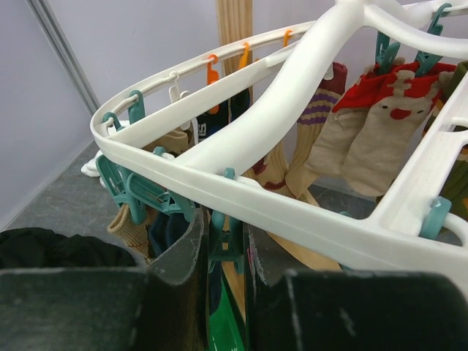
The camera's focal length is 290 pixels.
how much left or right till im lined up with the teal clip at pixel [224, 248]
(Unit: centimeters) Positive means right.
-0.2

